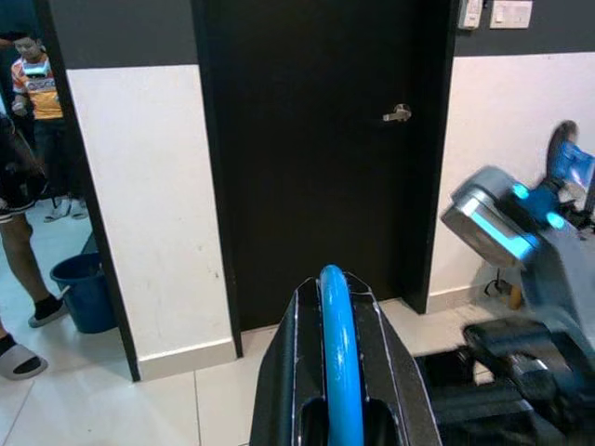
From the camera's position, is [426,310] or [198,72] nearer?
[198,72]

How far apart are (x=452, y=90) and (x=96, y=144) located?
3.459 ft

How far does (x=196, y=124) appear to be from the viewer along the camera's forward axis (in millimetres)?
1041

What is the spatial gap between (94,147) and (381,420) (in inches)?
43.05

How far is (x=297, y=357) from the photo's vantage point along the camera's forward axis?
0.072m

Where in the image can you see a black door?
[316,158]

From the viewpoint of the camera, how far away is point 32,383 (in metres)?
1.207

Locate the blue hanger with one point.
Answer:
[340, 352]

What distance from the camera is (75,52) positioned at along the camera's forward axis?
0.906 meters

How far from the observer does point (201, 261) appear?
3.821ft

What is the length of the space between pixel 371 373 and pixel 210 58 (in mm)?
1093

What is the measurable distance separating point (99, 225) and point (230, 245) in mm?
373

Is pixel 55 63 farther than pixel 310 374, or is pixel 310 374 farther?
pixel 55 63

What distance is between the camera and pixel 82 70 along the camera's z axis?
3.024 ft

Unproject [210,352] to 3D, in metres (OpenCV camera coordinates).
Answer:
(-0.280, 0.434, 1.224)

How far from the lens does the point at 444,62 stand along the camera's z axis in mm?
1127

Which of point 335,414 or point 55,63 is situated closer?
point 335,414

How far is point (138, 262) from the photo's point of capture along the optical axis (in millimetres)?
1101

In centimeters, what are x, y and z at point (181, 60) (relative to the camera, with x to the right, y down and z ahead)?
(-29.7, -41.1, 97.2)
